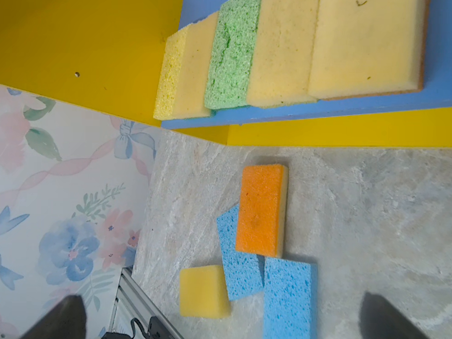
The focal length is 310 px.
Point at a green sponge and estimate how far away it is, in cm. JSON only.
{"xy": [241, 10], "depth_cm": 31.9}
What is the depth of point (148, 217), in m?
0.756
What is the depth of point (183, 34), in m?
0.424
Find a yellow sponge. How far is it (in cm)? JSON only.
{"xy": [204, 301], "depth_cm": 48.7}
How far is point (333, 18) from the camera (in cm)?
22.0
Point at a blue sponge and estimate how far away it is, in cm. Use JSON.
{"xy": [292, 278], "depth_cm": 38.4}
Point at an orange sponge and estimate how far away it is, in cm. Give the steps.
Pixel: (265, 179)
Endpoints: (239, 207), (285, 211)
Size in pixels = √((285 - 239)² + (211 - 207)²) = 46 px
Physical size ≈ 6.9 cm
Depth = focal length · physical size / size in pixels = 310 · 6.9 / 46 = 46.5 cm
